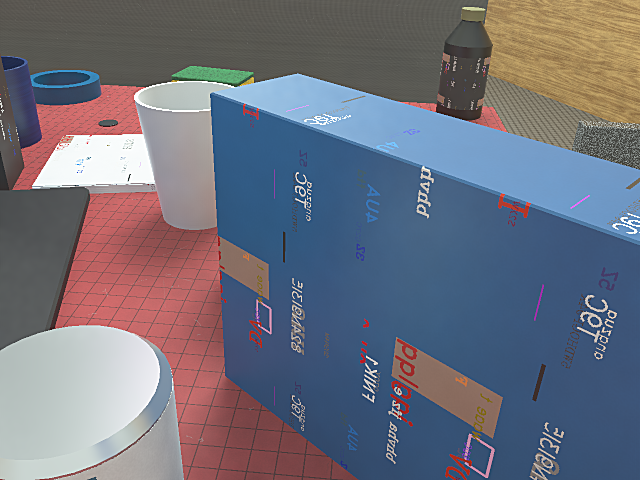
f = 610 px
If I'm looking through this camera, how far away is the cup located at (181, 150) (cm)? about 49.3 cm
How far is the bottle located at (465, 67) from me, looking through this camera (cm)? about 80.4 cm
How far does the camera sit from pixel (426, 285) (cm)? about 23.5 cm
